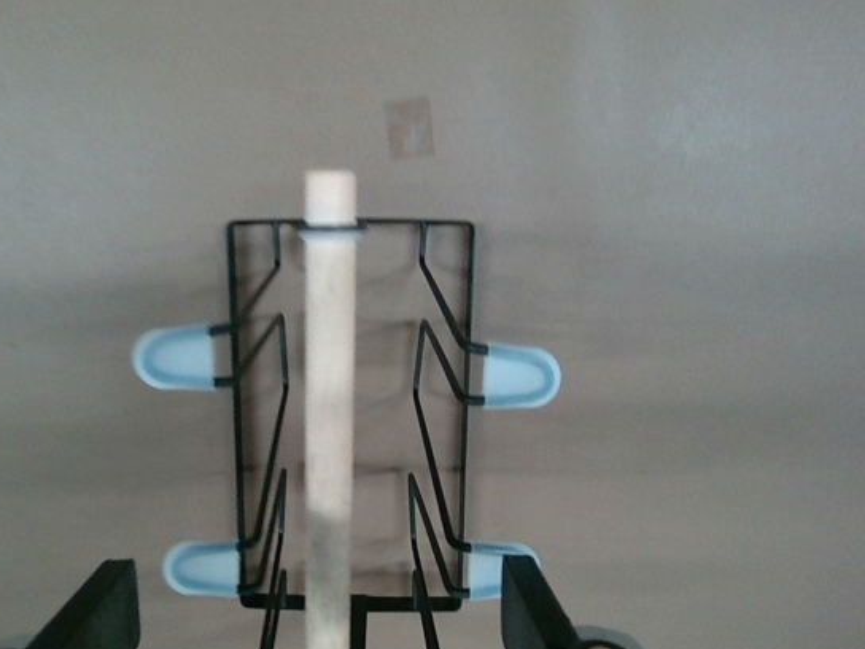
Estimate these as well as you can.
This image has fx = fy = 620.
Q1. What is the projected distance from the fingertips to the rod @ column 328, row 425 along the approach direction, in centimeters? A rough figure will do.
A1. 1cm more.

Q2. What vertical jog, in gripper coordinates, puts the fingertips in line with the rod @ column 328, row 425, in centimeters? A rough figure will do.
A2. Move the gripper 4cm up.

